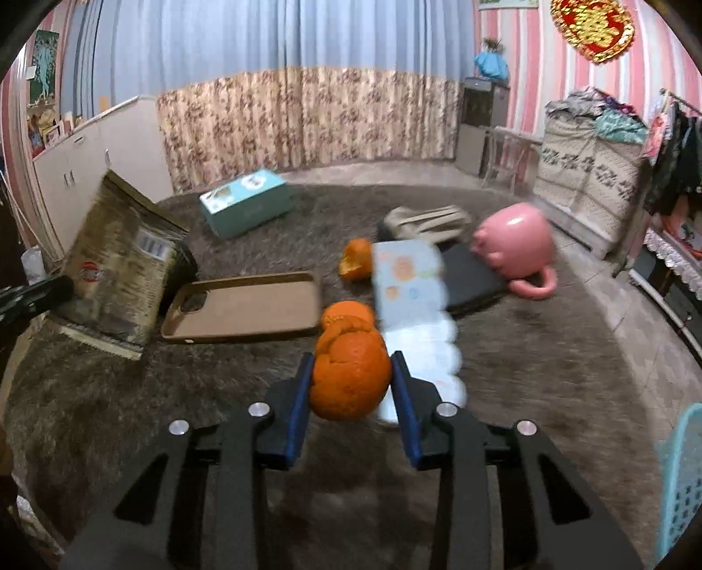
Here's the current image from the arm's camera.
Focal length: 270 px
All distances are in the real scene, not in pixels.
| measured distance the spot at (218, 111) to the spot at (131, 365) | 7.3 feet. |
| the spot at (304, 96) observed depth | 6.0 feet. |
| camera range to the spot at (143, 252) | 0.5 feet. |
